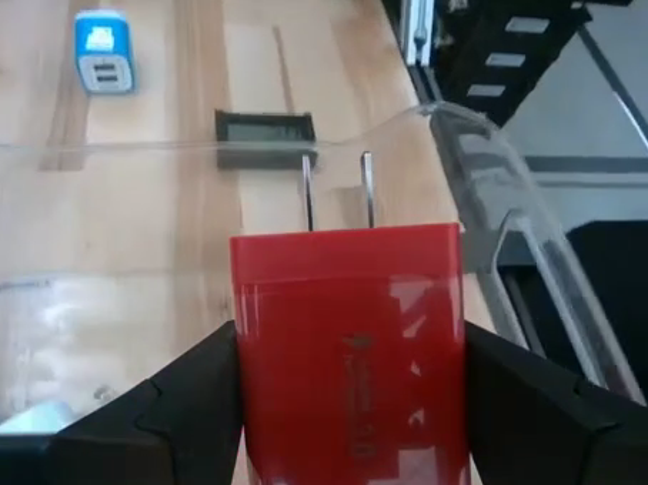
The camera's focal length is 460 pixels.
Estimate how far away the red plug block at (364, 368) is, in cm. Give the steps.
Actual size ≈ 4.3 cm
Edge pixels: (242, 376), (464, 362)
Apparent size = √((464 - 242)² + (376 - 362)²) = 222 px
Distance = focal length · actual size / apparent size = 460 · 4.3 / 222 = 8.9 cm
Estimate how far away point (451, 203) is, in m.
0.308
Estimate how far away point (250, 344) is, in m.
0.088
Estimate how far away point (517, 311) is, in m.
0.273
